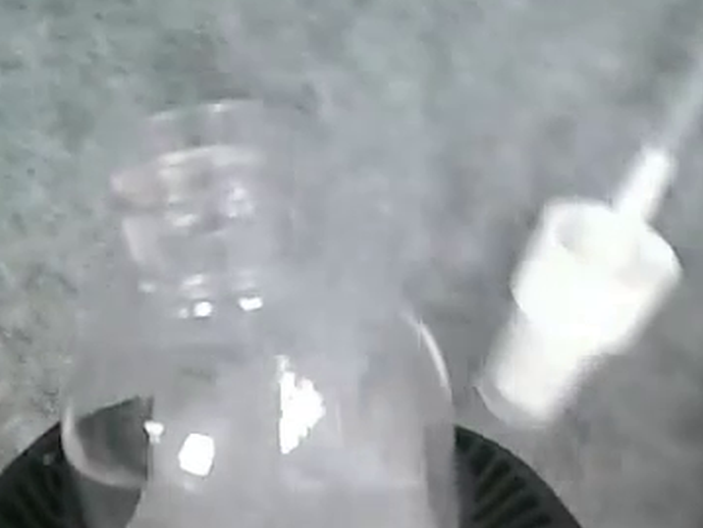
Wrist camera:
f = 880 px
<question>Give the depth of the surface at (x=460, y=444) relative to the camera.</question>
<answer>0.124 m.</answer>
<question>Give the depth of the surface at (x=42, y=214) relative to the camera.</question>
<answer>0.177 m.</answer>
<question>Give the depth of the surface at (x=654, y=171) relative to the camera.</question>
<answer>0.160 m.</answer>
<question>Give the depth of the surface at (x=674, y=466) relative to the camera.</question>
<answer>0.189 m.</answer>
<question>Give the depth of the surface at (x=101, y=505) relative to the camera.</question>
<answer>0.113 m.</answer>
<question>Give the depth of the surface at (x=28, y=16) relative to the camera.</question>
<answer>0.158 m.</answer>
